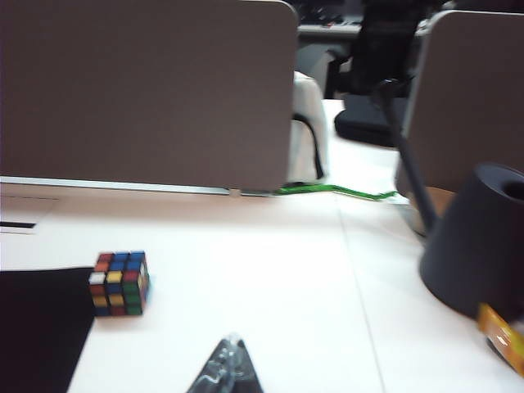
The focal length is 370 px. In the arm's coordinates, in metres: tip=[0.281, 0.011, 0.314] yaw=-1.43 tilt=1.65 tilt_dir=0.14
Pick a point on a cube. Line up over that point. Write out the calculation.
Cube: at (119, 283)
Where the gripper would land: below the picture
Gap right in the picture ≈ -0.164 m
Gap up in the picture ≈ 0.274 m
Picture right, in the arm's axes = (cos(yaw), sin(yaw)) = (cos(-1.43), sin(-1.43)) = (0.140, -0.990)
Picture up, in the arm's axes = (-sin(yaw), cos(yaw)) = (0.990, 0.140)
Move = gap right × picture right + gap up × picture up = -0.164 × (0.140, -0.990) + 0.274 × (0.990, 0.140) = (0.248, 0.201) m
New position = tip + move = (0.281, 0.011) + (0.248, 0.201) = (0.529, 0.212) m
Length of the move = √(0.248² + 0.201²) = 0.319 m
Lined up before the move (within 0.02 m)? 0.319 ≥ 0.02, so no
